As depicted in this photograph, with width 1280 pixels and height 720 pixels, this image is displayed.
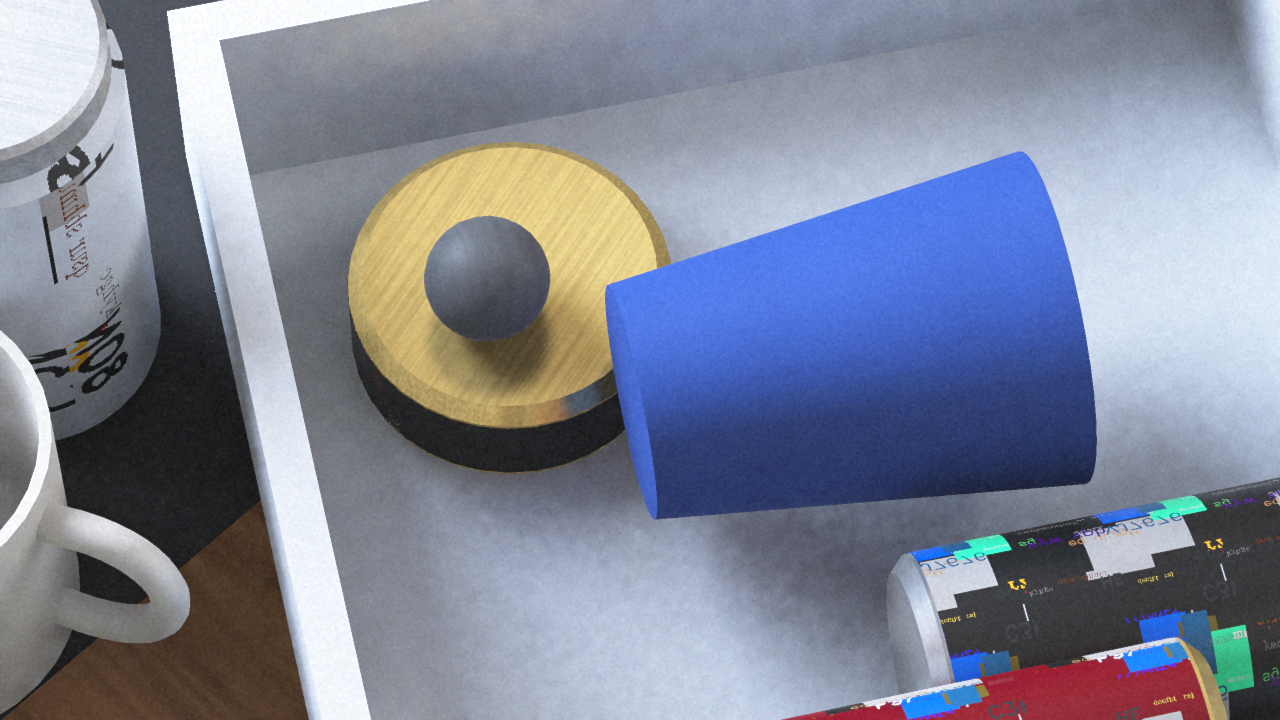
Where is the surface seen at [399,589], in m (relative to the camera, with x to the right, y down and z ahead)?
(-0.063, 0.060, 1.413)

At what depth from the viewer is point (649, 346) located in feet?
4.424

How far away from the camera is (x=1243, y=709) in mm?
1348

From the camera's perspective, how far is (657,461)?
135.0 centimetres

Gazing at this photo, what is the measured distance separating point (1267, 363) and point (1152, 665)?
168mm

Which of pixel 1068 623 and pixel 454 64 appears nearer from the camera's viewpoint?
pixel 1068 623

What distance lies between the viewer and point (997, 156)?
1.475 m

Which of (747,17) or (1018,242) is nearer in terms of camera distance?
(1018,242)

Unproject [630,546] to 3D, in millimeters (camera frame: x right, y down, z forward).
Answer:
(-2, 49, 1420)

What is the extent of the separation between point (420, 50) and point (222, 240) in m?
0.089

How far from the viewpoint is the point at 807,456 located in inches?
53.25

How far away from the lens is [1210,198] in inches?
57.87

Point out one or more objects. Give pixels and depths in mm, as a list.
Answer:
- cup [862,355]: 1345 mm
- can [529,373]: 1404 mm

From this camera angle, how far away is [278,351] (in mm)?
1364

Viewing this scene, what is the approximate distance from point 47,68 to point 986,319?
0.783 feet

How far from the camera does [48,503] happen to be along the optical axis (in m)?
1.347

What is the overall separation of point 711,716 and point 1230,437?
160 millimetres
